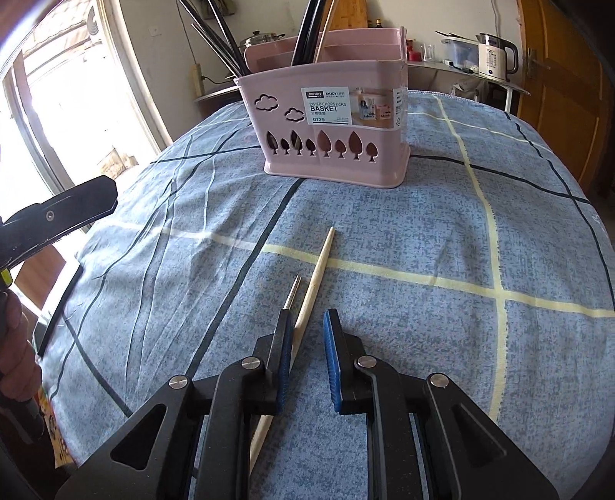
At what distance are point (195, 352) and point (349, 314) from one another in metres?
0.098

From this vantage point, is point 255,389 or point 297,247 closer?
point 255,389

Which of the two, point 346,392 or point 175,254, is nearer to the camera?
point 346,392

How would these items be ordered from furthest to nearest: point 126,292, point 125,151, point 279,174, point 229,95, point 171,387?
point 125,151, point 229,95, point 279,174, point 126,292, point 171,387

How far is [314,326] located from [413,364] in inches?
2.28

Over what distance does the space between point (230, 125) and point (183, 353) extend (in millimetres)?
419

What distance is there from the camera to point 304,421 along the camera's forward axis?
9.6cm

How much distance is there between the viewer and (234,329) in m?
0.135

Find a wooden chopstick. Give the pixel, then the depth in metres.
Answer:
[313, 284], 0.142 metres

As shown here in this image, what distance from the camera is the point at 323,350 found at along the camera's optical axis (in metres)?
0.118

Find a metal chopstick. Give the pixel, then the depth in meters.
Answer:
(291, 294), 0.143 meters

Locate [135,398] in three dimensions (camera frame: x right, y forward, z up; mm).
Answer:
(-118, 110, -97)

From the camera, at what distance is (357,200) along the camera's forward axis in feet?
0.600

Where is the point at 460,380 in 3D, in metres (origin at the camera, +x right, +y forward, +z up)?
(0.078, 0.089, -0.062)

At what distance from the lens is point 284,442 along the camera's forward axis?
9.0 cm

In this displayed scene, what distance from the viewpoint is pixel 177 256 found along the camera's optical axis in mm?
185

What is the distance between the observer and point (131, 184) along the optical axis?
342 mm

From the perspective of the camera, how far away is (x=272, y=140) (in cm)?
21.2

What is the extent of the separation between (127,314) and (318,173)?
0.711 feet
